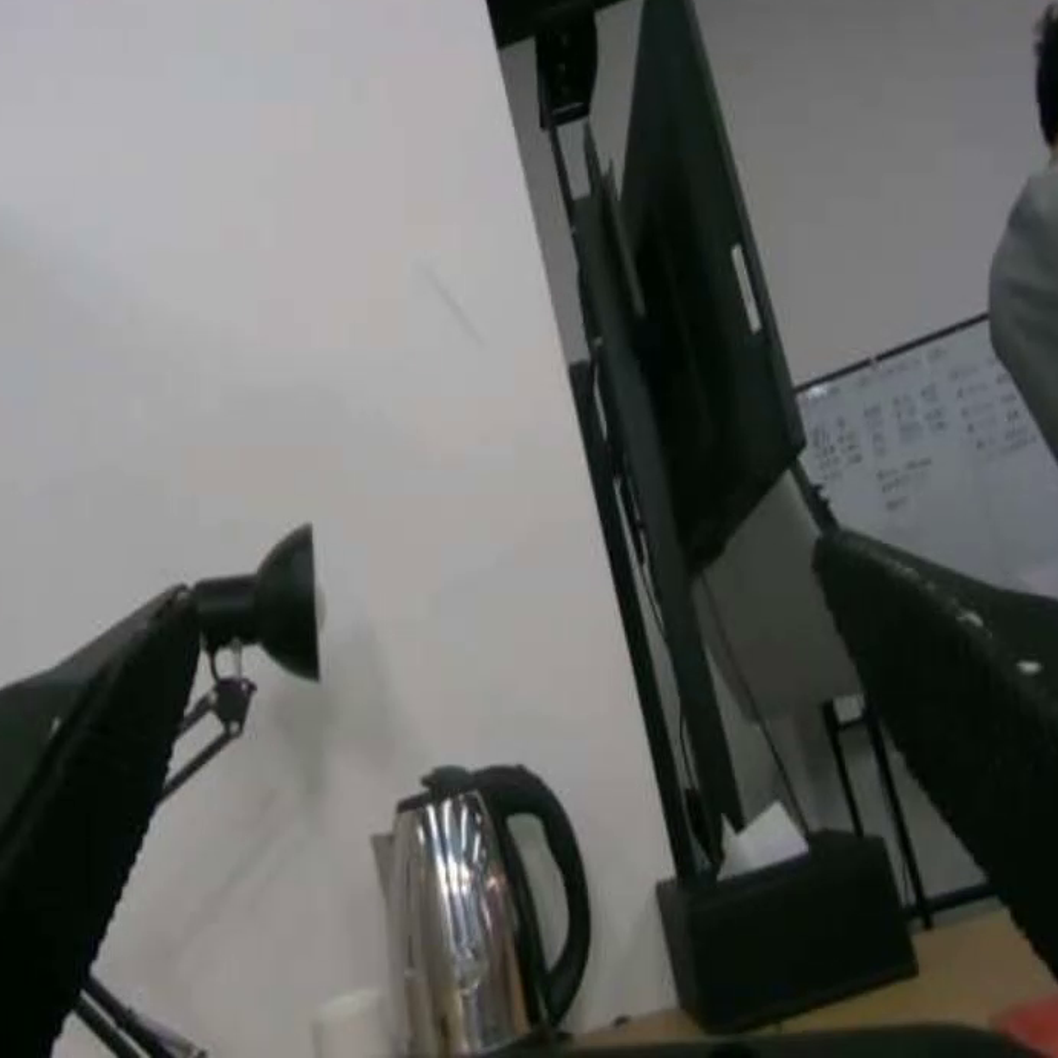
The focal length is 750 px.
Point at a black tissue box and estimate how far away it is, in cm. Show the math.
Location: (770, 945)
Edges: (673, 966), (897, 895)
Size in pixels = √((897 − 673)² + (966 − 895)²) = 235 px
Real size ≈ 21.4 cm
Distance = focal length × real size / size in pixels = 750 × 21.4 / 235 = 68.3 cm
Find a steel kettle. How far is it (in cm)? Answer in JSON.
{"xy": [473, 986], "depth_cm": 69.4}
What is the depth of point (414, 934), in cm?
71.7
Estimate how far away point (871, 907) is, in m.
0.689
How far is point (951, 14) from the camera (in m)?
3.286
